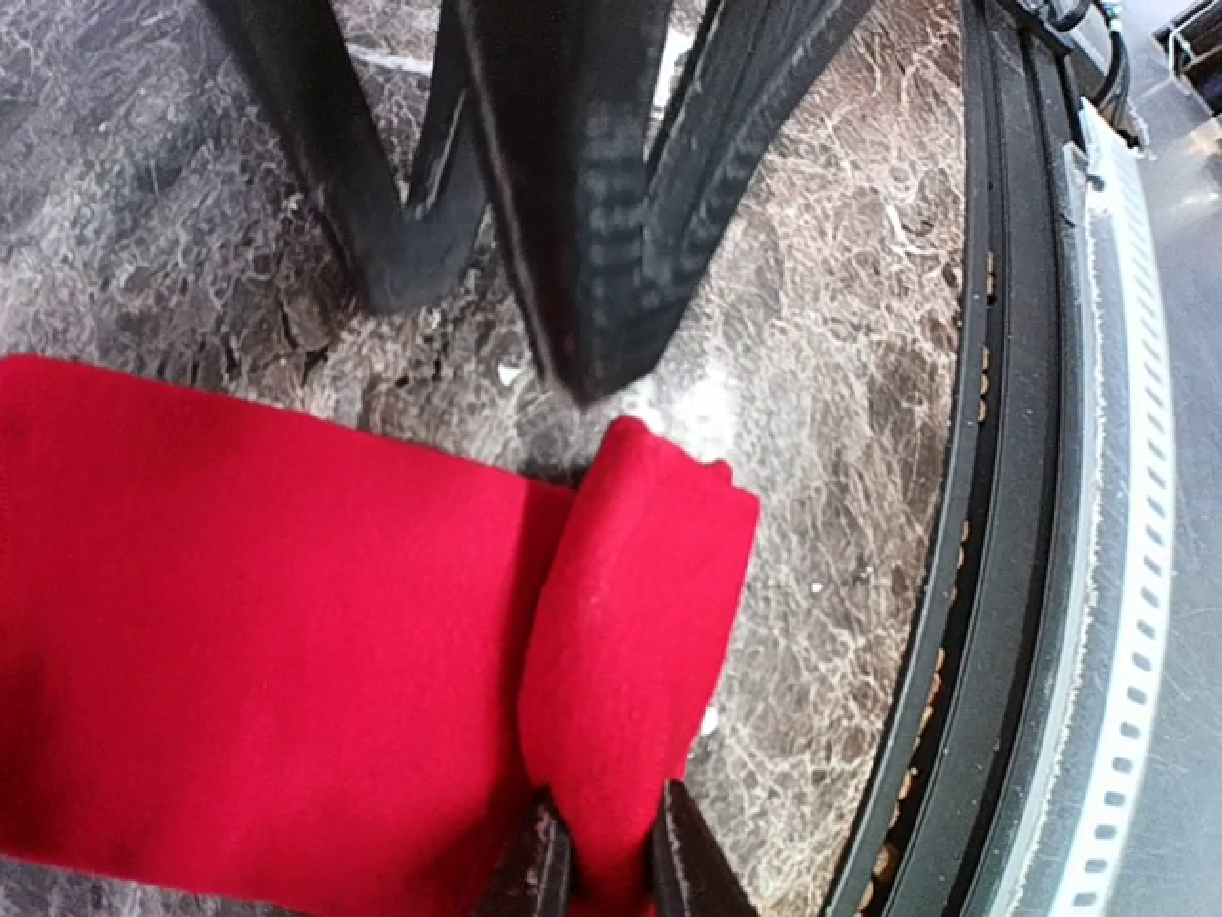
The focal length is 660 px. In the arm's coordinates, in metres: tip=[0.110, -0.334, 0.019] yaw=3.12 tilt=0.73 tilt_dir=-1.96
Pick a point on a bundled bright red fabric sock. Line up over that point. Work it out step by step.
Bundled bright red fabric sock: pixel (308, 648)
Where the gripper would land: (609, 802)
Offset right in the picture ≈ -0.044 m
Offset up in the picture ≈ 0.024 m
Picture right, in the arm's axes = (cos(yaw), sin(yaw)) = (cos(3.12), sin(3.12)) = (-1.000, 0.022)
Picture up, in the arm's axes = (-sin(yaw), cos(yaw)) = (-0.022, -1.000)
Move = offset right × picture right + offset up × picture up = -0.044 × (-1.000, 0.022) + 0.024 × (-0.022, -1.000) = (0.043, -0.025) m
New position = tip + move = (0.110, -0.334) + (0.043, -0.025) = (0.153, -0.359) m
Distance to move = √(0.043² + (-0.025)²) = 0.050 m
Lined up already (within 0.02 m)? 0.050 ≥ 0.02, so no
